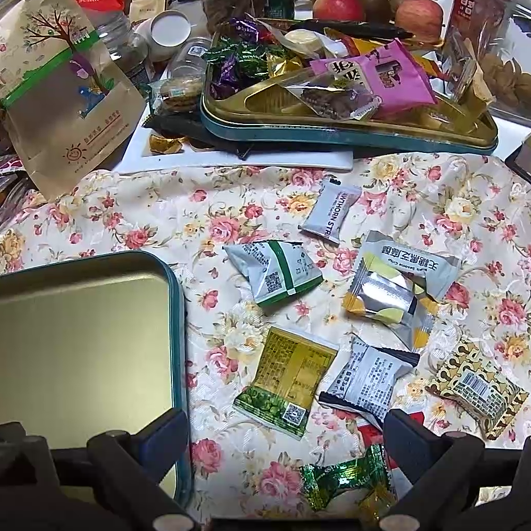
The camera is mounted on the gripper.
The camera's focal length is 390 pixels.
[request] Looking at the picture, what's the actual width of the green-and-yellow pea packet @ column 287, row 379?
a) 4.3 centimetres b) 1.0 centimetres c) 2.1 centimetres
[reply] a)
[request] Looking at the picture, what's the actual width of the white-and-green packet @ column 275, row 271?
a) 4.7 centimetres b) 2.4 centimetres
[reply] a)
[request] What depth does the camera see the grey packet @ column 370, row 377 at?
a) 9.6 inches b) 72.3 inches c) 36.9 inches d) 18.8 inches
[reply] a)
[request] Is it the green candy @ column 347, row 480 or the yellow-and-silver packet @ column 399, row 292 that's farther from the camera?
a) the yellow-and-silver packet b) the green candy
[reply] a)
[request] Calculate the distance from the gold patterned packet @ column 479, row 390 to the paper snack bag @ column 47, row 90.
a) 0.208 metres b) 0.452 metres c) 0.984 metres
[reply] b)
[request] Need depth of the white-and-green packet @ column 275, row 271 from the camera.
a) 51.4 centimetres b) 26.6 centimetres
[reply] b)
